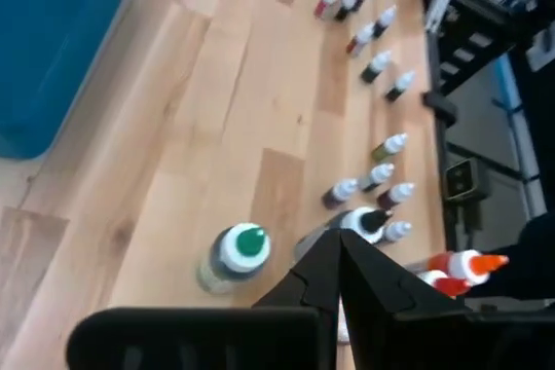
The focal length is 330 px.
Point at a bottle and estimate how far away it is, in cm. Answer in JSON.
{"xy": [238, 256], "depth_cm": 19.5}
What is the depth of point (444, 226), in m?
0.404
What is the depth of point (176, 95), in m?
0.321
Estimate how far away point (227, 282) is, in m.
0.224
